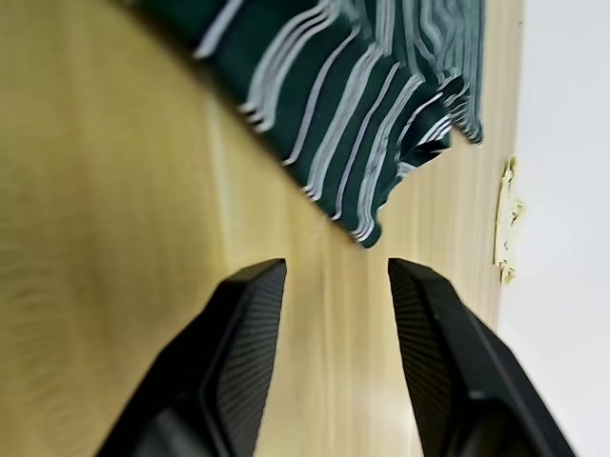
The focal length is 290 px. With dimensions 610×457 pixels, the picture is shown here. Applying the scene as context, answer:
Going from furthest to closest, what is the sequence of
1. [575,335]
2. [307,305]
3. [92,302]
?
[575,335] > [307,305] > [92,302]

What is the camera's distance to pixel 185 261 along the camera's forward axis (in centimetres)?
10.5

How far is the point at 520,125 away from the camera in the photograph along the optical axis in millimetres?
595

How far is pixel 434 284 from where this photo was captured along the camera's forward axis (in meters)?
0.073

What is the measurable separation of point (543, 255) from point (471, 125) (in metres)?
0.426

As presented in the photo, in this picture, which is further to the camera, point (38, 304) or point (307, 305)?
point (307, 305)

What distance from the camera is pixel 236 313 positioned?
0.206 feet

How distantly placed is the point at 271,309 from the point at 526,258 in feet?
2.389

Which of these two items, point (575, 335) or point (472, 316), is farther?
point (575, 335)

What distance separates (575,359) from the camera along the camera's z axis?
0.605 m

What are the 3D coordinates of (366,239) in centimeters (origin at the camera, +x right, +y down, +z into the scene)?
(3.9, -0.3, 19.3)

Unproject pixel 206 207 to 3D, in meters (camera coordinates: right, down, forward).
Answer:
(-0.038, -0.014, 0.108)

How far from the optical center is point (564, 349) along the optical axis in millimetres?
615

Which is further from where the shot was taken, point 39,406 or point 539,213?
point 539,213

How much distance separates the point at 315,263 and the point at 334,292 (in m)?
0.030

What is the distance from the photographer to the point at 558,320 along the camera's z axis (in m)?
0.611

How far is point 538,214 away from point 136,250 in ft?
2.420

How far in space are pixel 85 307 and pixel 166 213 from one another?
3.6 centimetres

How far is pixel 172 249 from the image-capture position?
0.101 metres

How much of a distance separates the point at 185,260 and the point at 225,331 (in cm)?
5.5

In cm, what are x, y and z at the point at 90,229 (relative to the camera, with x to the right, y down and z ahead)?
(-6.3, -0.4, 8.3)

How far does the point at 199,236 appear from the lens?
0.108 meters

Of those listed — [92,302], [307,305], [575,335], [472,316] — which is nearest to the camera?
[472,316]
